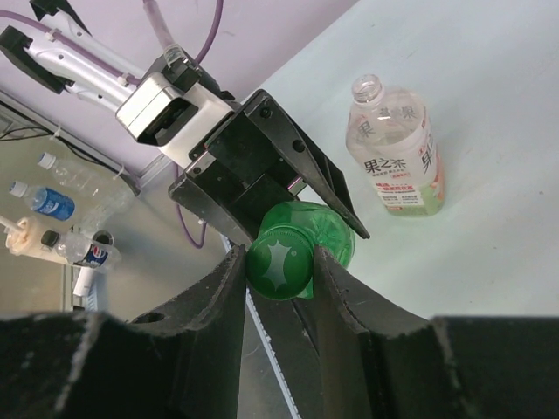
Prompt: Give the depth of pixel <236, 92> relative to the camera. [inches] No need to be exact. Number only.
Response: 33

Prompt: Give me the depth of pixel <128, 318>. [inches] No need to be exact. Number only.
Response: 27

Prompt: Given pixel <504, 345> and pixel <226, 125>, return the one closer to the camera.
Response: pixel <504, 345>

